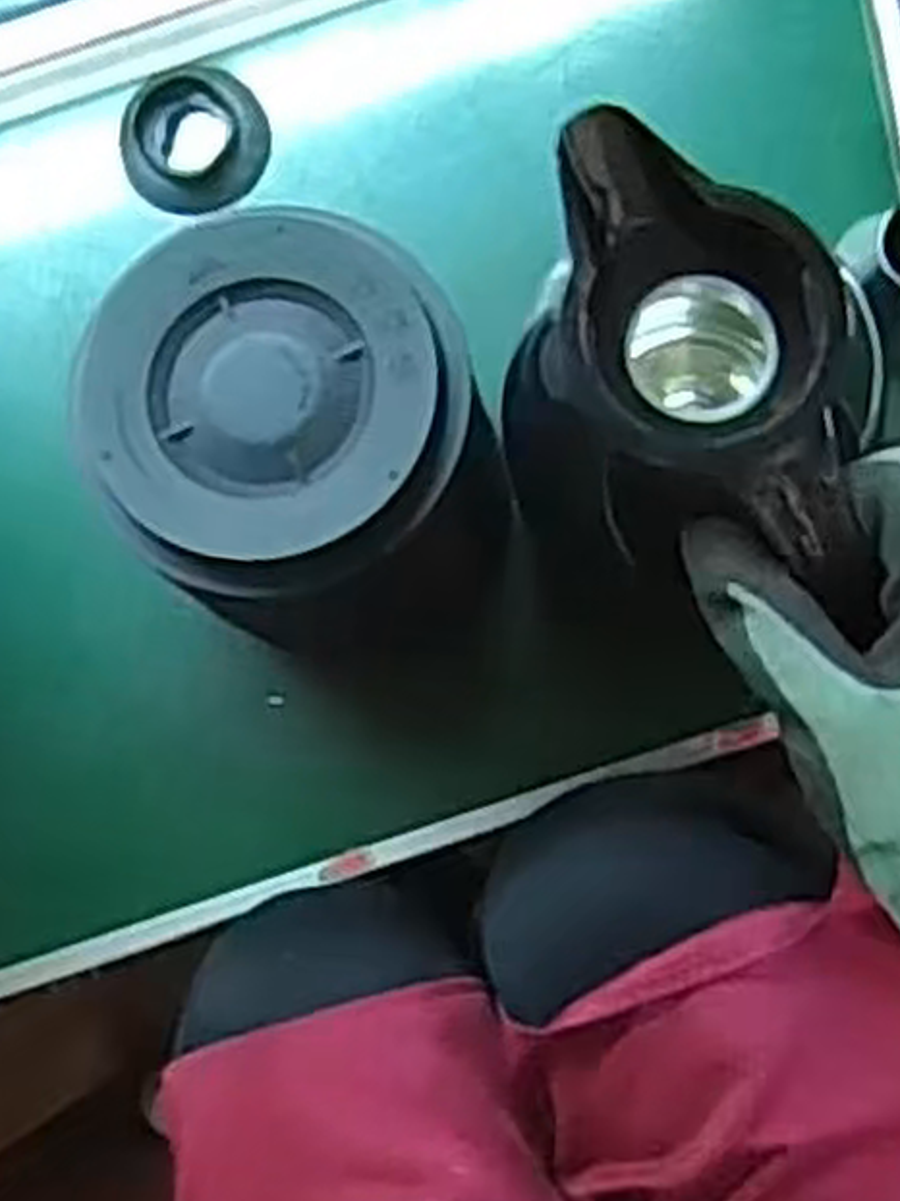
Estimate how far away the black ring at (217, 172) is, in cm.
62.2
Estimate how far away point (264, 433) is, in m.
0.476
